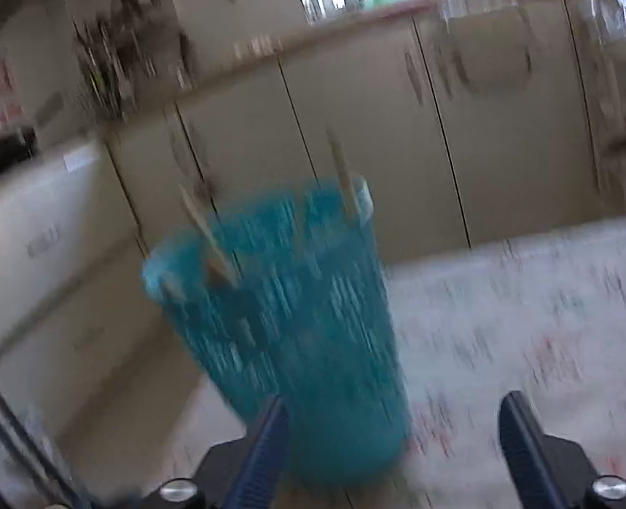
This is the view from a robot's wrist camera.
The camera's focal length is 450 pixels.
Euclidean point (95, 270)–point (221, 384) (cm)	129.2
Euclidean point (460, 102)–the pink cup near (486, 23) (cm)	Not found
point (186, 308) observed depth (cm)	20.1
